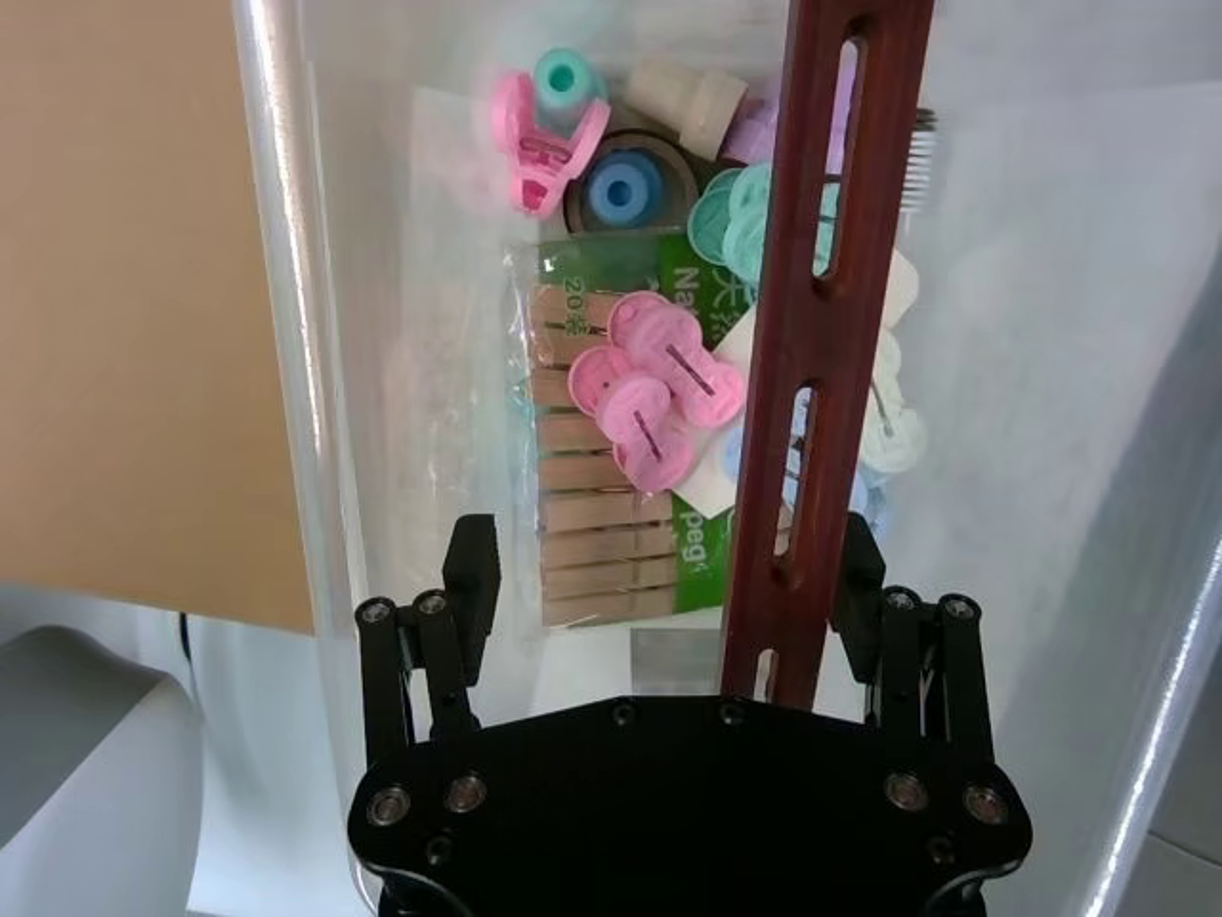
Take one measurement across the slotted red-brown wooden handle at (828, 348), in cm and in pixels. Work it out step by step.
Real size: about 1.9 cm
Endpoints: (755, 337), (872, 355)
Size in pixels = sqrt((872 - 755)^2 + (355 - 337)^2) = 118 px
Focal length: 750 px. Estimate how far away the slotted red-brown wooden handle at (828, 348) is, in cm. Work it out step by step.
Distance = focal length * real size / size in pixels = 750 * 1.9 / 118 = 12.1 cm
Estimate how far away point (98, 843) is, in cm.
40.4
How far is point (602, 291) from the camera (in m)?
0.26
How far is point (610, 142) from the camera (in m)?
0.25
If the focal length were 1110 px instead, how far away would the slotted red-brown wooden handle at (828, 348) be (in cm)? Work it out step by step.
Distance = focal length * real size / size in pixels = 1110 * 1.9 / 118 = 17.9 cm
